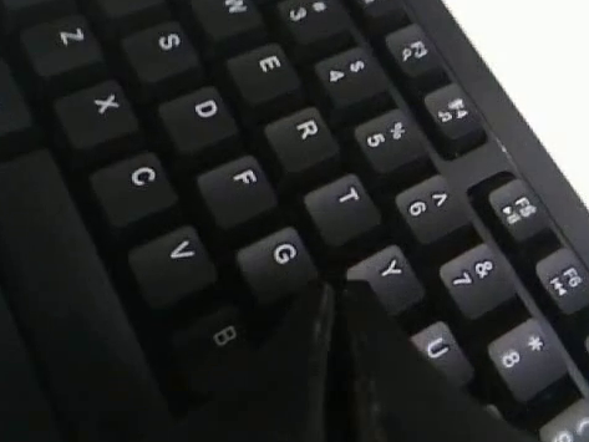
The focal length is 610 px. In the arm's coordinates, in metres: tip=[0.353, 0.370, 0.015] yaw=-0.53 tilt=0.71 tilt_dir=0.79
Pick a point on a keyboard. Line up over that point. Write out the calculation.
Keyboard: at (201, 115)
Going straight down, the gripper lands at: (329, 359)
Offset right in the image ≈ -0.029 m
Offset up in the image ≈ 0.053 m
Image right, in the arm's axes = (cos(yaw), sin(yaw)) = (cos(-0.53), sin(-0.53)) = (0.863, -0.506)
Image up, in the arm's axes = (-sin(yaw), cos(yaw)) = (0.506, 0.863)
Move = offset right × image right + offset up × image up = -0.029 × (0.863, -0.506) + 0.053 × (0.506, 0.863) = (0.002, 0.060) m
Target = tip + move = (0.353, 0.370) + (0.002, 0.060) = (0.355, 0.430) m
Distance to move = √(0.002² + 0.060²) = 0.060 m
Already lined up (within 0.02 m)? 0.060 ≥ 0.02, so no
